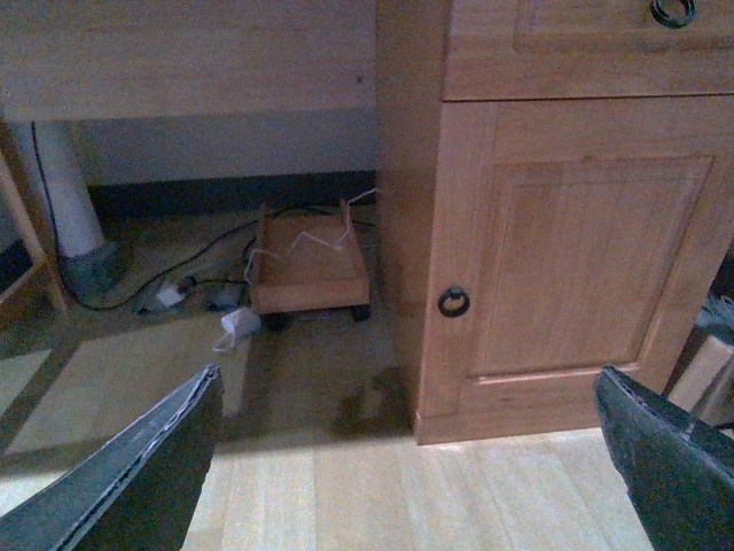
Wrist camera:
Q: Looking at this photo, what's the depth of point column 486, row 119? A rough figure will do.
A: 18 inches
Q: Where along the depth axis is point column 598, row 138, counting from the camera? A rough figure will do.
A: 19 inches
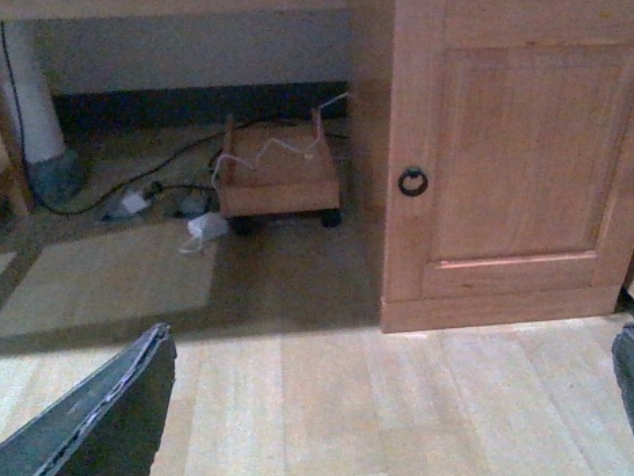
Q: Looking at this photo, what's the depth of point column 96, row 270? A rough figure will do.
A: 45 inches
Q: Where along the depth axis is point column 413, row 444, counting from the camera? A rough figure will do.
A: 28 inches
